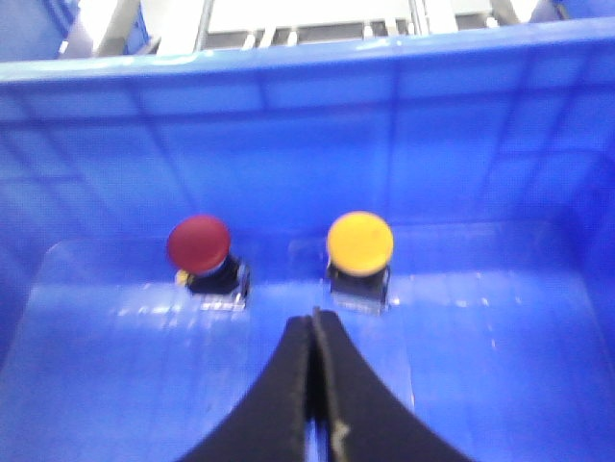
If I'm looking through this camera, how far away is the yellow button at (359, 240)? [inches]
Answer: 10.4
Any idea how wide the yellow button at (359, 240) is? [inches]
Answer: 1.4
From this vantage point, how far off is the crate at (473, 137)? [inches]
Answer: 10.6
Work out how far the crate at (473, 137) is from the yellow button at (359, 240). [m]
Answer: 0.088
